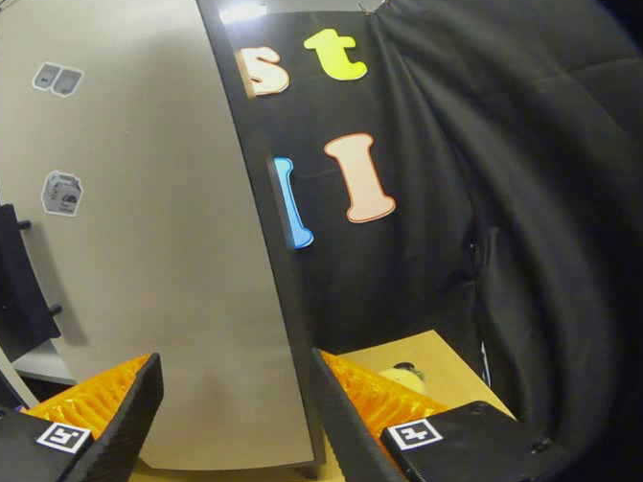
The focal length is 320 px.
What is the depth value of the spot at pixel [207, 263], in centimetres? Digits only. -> 23
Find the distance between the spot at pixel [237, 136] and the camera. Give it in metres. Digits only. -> 0.21
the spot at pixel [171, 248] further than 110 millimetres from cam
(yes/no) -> yes
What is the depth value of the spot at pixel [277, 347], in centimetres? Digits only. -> 26
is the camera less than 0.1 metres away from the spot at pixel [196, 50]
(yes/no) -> no
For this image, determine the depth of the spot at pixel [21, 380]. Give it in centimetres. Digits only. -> 26
